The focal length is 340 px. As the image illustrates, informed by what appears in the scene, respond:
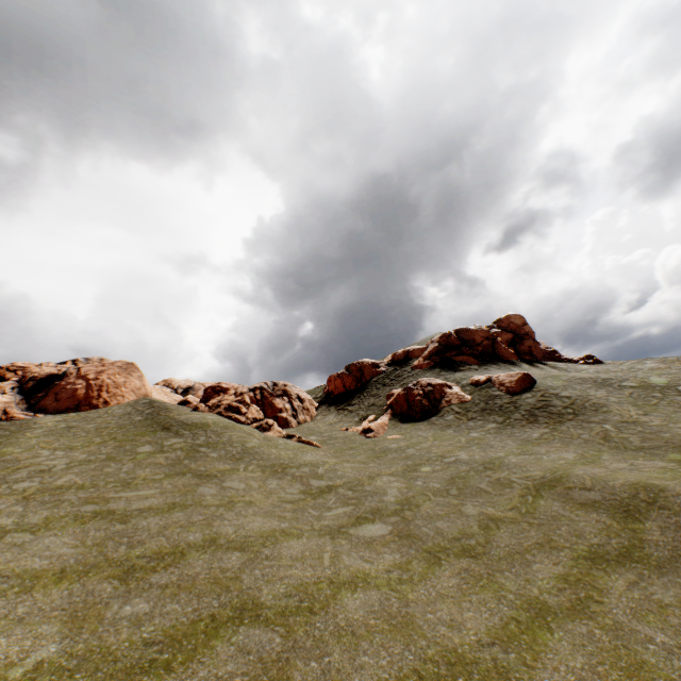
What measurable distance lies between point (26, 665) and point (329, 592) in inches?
238

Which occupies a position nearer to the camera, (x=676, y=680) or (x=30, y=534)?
(x=676, y=680)

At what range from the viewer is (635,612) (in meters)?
7.89

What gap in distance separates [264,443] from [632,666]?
18464 millimetres

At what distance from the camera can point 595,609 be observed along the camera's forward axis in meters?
8.12

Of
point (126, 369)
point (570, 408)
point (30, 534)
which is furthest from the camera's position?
point (126, 369)

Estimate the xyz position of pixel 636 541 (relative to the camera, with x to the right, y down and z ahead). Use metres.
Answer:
(8.94, 6.05, 10.27)

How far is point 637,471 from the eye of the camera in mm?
14242

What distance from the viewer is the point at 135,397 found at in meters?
32.6

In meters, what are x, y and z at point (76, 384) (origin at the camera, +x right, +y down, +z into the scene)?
(-23.99, 4.01, 30.89)

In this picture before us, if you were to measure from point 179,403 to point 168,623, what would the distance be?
3230 centimetres

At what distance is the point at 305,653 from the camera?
6.88 metres

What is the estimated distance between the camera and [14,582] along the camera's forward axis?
325 inches

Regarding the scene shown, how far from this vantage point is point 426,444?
22.8m

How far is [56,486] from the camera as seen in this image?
45.9ft

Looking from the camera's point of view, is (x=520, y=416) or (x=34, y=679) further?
(x=520, y=416)

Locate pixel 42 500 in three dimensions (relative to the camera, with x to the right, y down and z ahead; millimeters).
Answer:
(-11142, 5978, 12711)

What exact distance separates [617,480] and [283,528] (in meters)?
13.1

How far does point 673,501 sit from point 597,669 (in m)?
7.91

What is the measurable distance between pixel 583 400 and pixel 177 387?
63675 millimetres

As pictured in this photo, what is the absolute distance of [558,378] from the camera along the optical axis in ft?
93.6

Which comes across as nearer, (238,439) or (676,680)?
(676,680)

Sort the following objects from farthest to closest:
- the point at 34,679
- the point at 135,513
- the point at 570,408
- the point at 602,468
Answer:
the point at 570,408 → the point at 602,468 → the point at 135,513 → the point at 34,679
